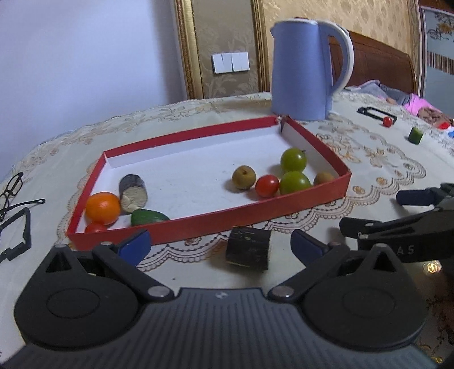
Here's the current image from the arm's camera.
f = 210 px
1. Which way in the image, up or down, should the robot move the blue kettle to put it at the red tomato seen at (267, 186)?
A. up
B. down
B. down
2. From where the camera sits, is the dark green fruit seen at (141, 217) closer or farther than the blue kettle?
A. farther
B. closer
B. closer
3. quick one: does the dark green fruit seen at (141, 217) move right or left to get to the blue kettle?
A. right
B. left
A. right
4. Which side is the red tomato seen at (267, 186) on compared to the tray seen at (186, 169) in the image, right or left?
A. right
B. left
A. right
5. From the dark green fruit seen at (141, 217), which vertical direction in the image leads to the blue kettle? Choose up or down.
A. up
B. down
A. up
